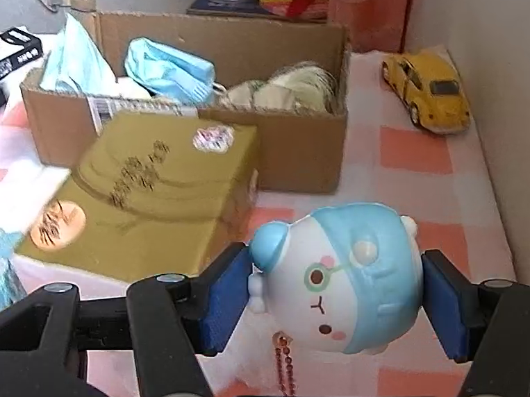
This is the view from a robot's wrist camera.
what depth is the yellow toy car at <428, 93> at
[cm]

Around 42.0 centimetres

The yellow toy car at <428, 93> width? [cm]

Around 5.4 centimetres

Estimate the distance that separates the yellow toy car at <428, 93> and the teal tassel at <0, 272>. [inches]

Around 13.3 inches

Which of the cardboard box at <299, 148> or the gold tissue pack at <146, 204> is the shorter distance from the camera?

The gold tissue pack

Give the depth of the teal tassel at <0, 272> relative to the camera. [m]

Around 0.241 metres

